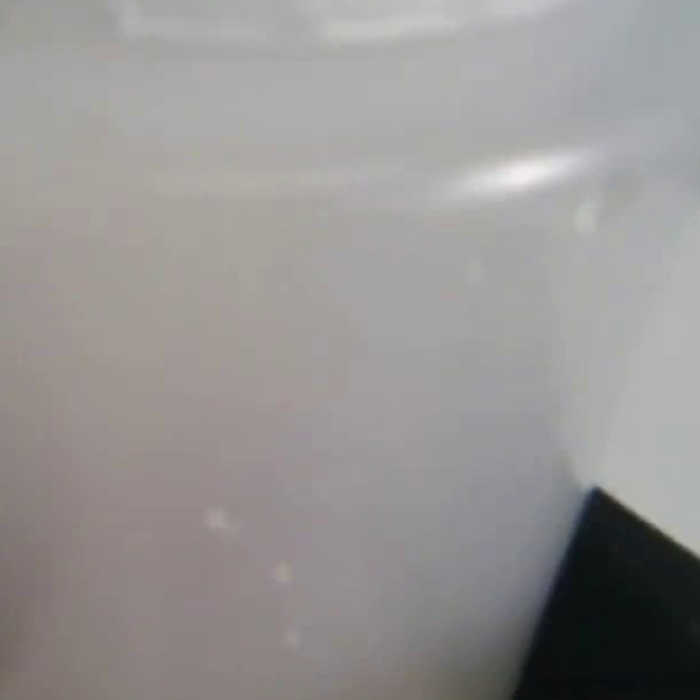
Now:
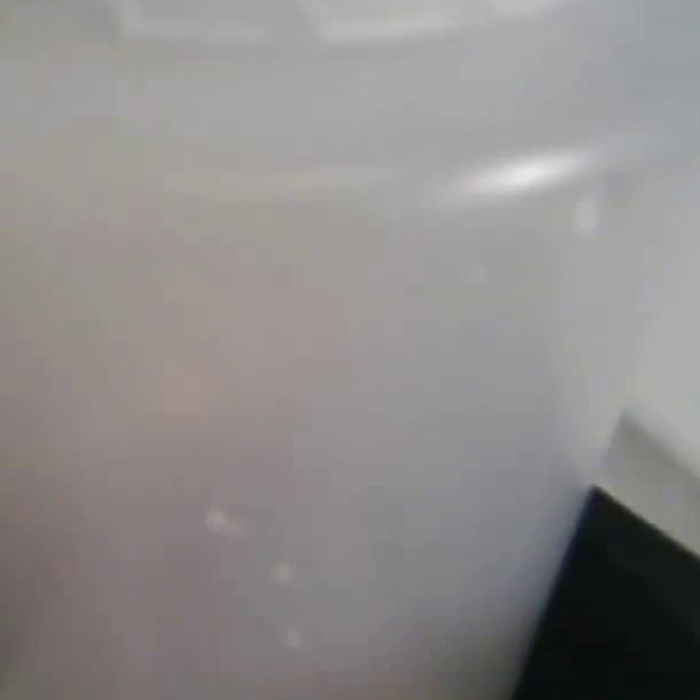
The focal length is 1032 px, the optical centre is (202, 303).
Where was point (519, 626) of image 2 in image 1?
on the gripper
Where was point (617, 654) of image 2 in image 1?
on the gripper
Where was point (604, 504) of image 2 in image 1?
on the gripper
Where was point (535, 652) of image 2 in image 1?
on the gripper
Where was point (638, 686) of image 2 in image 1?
on the gripper
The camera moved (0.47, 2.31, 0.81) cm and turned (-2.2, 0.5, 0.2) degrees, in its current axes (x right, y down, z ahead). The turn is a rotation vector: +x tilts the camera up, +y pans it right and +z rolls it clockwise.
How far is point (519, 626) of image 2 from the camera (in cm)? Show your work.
Same point in image 1: it moves with the camera, so can't triangulate
Estimated depth ≈ 10.9 cm
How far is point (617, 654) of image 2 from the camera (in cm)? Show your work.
Same point in image 1: it moves with the camera, so can't triangulate
Estimated depth ≈ 8.9 cm
